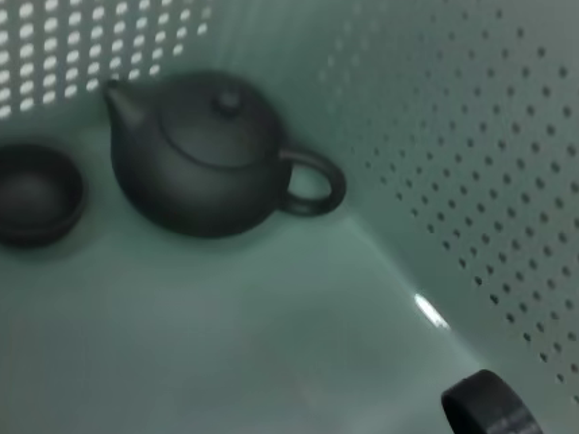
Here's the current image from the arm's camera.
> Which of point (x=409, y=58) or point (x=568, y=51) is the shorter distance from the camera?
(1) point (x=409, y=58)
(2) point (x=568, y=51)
2
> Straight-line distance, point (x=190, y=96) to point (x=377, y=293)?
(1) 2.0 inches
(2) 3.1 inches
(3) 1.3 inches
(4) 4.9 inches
4
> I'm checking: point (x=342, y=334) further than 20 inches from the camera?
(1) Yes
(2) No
2
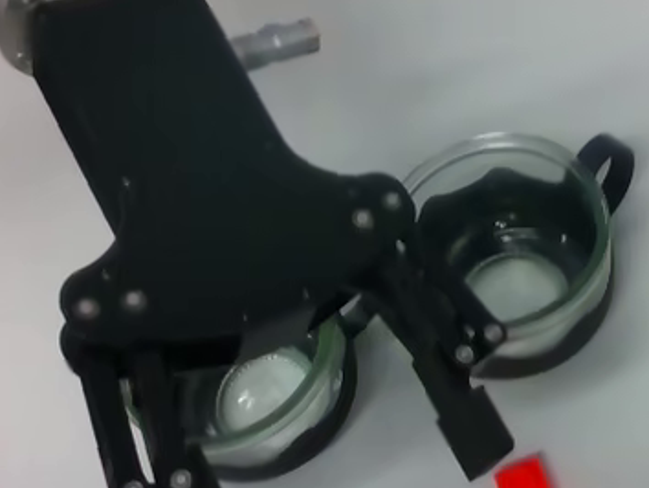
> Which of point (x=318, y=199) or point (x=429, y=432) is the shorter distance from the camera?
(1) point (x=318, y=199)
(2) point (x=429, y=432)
1
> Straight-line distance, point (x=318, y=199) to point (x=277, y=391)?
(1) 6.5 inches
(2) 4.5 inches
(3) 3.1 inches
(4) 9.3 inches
1
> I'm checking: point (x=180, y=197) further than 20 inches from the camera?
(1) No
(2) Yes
1
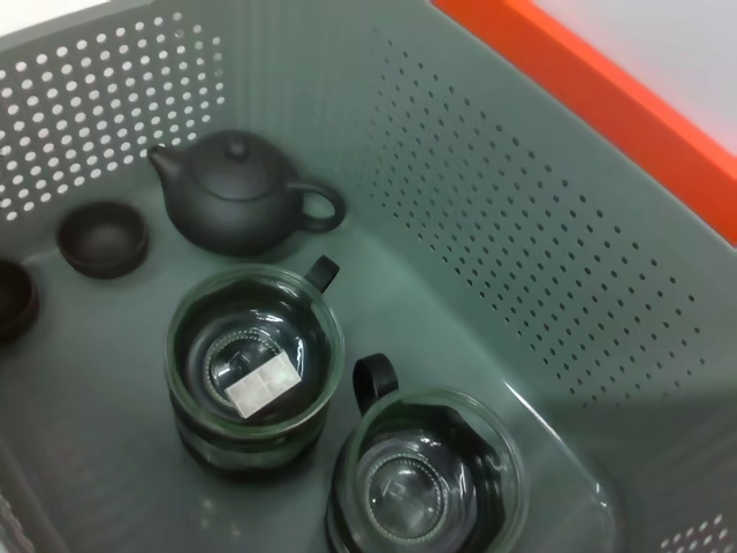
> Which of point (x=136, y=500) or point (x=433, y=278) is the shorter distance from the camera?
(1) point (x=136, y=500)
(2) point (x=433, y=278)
1
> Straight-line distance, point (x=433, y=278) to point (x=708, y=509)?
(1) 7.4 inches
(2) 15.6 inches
1
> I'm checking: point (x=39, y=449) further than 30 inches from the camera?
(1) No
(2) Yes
1
